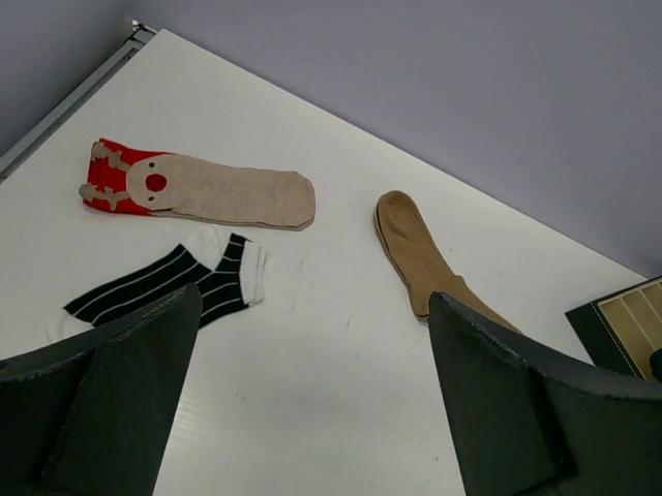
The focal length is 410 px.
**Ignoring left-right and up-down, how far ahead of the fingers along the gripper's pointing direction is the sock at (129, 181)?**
Something like 23.9 centimetres.

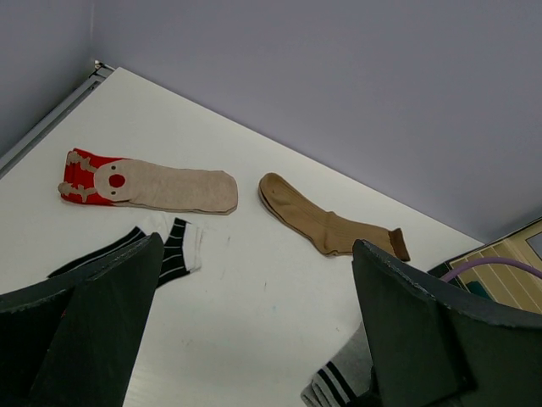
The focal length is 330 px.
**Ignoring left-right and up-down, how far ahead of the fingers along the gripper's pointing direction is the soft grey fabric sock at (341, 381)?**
Something like 2.0 centimetres.

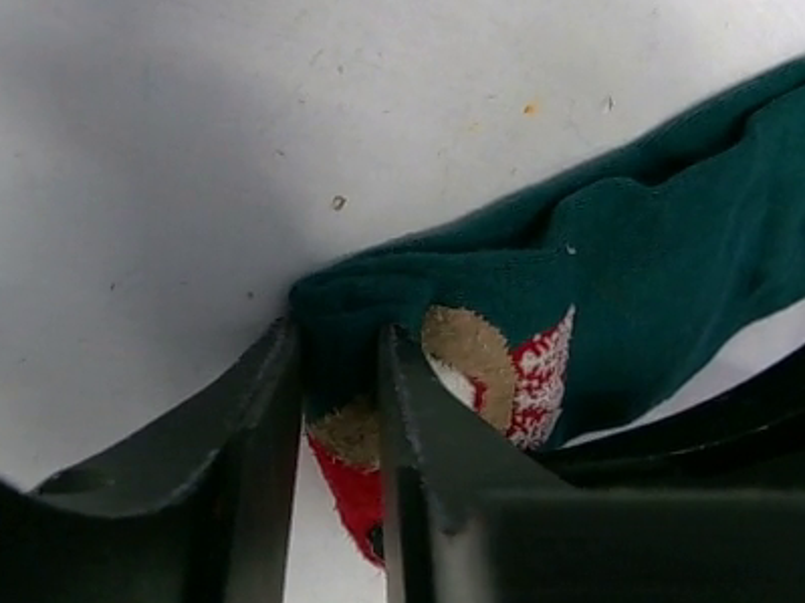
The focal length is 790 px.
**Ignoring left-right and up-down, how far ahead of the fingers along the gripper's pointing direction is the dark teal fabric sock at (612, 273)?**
Something like 3.2 centimetres.

